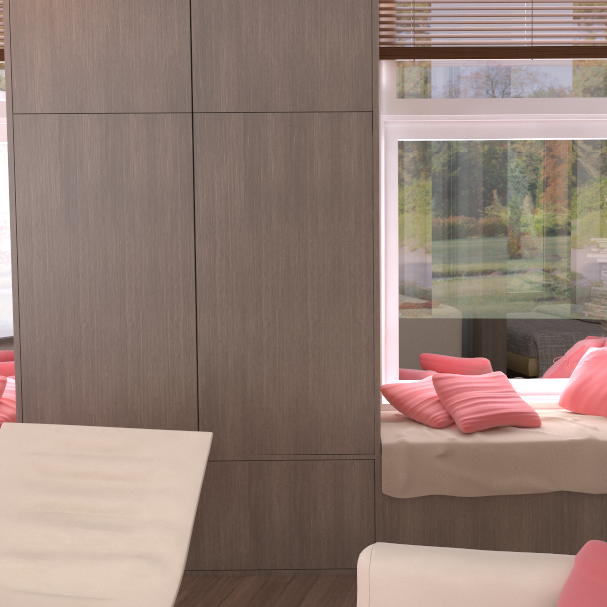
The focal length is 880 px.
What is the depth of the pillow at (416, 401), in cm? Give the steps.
Endpoints: (380, 386), (453, 422)
True size ≈ 35.3 cm
Size in pixels = √((453 − 380)² + (422 − 386)²) = 81 px
Depth = focal length × true size ÷ size in pixels = 880 × 35.3 ÷ 81 = 383.5 cm
